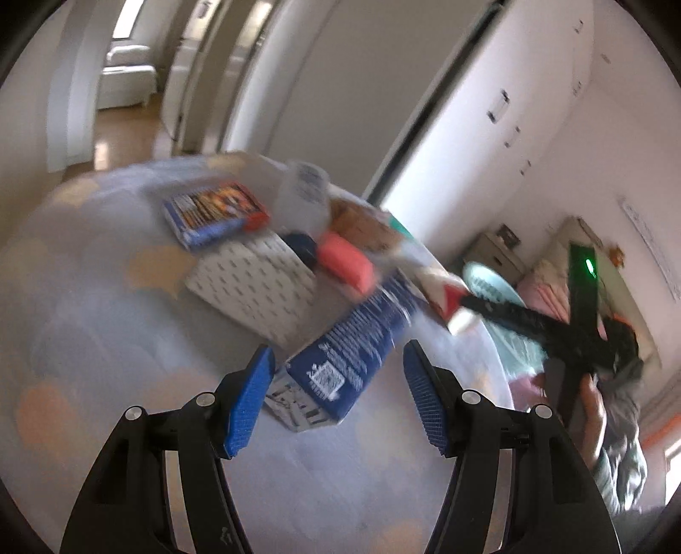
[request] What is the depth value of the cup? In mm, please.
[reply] 272 millimeters
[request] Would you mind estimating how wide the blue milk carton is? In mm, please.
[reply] 35 millimeters
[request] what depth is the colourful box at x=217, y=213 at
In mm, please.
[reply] 206 millimeters
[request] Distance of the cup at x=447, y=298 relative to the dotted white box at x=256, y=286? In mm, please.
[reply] 199 millimeters
